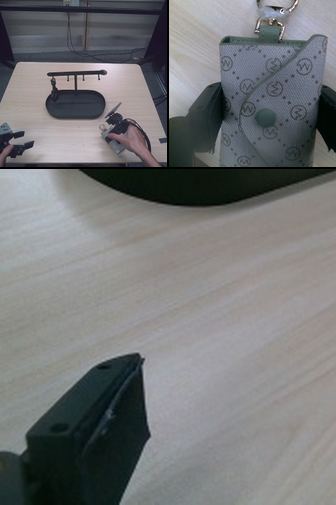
The depth gap between the spot at (66, 454) and the farther spot at (320, 287) is 13.9 cm.
The depth gap between the spot at (131, 415) and the farther spot at (4, 298) is 9.0 cm.
The depth gap between the spot at (91, 423) and the farther spot at (140, 314) is 11.0 cm.
